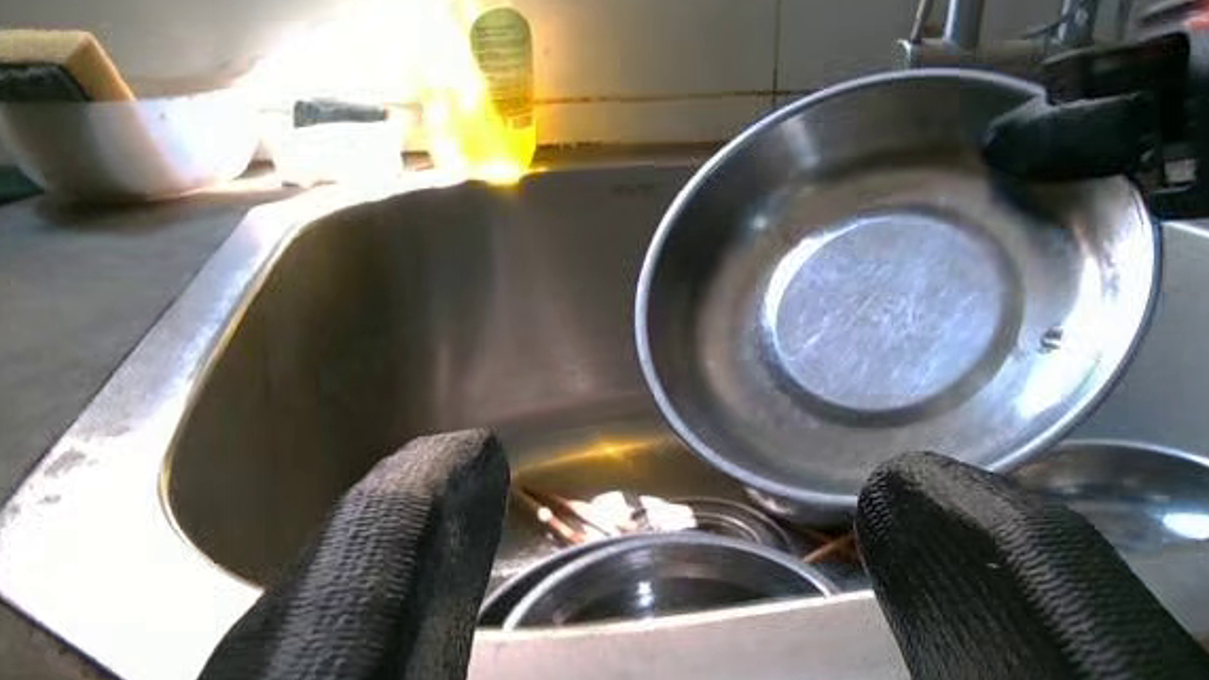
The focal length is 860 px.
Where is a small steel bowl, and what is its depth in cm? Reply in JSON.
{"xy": [636, 575], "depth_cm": 44.2}
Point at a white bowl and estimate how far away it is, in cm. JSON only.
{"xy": [151, 149], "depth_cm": 47.4}
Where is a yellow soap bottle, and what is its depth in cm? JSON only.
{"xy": [477, 64], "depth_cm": 52.7}
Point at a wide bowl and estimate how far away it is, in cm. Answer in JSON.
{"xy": [858, 297], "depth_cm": 32.6}
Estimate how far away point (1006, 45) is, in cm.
55.0
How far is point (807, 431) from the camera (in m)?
0.299
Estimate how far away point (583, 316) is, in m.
0.608
